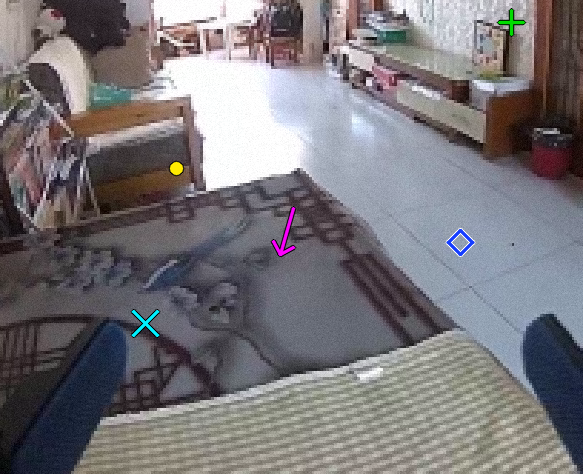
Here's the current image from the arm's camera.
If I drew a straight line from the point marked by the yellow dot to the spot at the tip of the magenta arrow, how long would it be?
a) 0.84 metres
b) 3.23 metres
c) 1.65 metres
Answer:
c
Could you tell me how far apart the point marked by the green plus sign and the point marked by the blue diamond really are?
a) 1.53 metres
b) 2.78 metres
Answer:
a
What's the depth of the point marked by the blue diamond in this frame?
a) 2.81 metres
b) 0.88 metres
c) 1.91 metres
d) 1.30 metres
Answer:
c
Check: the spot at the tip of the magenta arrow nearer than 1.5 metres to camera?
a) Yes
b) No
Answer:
a
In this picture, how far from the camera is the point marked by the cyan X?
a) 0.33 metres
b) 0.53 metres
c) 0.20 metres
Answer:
b
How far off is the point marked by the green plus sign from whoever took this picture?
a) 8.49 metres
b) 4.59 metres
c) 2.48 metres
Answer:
c
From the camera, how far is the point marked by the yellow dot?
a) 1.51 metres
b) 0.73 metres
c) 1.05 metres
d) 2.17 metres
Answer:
d
